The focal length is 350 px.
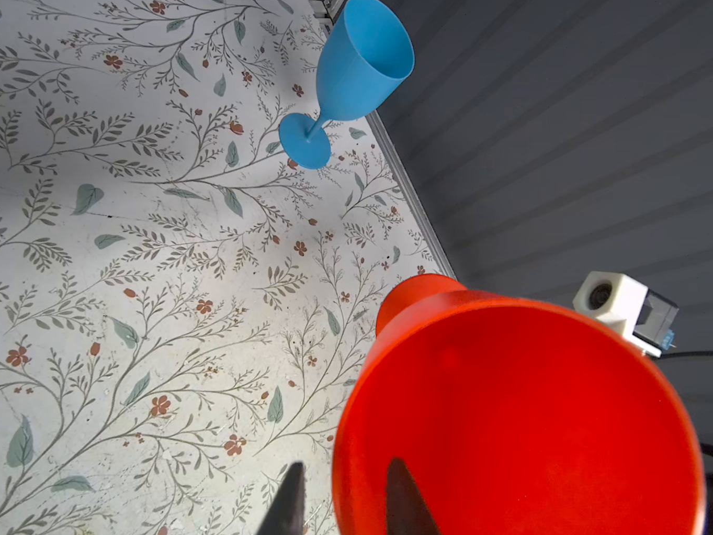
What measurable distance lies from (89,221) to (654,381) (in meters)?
0.382

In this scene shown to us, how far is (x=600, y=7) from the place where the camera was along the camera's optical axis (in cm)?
39.2

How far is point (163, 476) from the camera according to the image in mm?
286

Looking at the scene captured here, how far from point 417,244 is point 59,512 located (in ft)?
1.547

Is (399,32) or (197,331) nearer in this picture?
(197,331)

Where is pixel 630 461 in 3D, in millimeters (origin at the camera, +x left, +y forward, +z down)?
(-71, 93, 47)

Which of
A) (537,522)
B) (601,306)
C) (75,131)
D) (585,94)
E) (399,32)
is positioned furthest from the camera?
(585,94)

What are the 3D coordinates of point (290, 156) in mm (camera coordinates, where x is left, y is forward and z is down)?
(84, 448, -131)

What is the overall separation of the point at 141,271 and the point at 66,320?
6.6cm

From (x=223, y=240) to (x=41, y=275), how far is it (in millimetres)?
151

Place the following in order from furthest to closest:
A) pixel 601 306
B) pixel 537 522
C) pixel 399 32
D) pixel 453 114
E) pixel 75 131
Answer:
pixel 453 114 → pixel 399 32 → pixel 75 131 → pixel 601 306 → pixel 537 522

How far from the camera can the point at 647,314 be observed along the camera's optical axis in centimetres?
23.3

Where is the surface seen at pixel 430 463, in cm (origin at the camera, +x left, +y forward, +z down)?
(-2.6, 12.4, 6.5)

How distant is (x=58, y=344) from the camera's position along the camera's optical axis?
0.888ft

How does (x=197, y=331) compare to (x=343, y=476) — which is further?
(x=197, y=331)

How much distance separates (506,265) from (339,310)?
296 mm

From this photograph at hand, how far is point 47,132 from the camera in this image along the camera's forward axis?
30.5 cm

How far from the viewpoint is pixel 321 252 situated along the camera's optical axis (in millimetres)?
439

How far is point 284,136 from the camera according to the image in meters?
0.449

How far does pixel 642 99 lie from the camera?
39.4cm

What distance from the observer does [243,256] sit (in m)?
0.378

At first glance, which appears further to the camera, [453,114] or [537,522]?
[453,114]

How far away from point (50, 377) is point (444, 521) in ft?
0.997
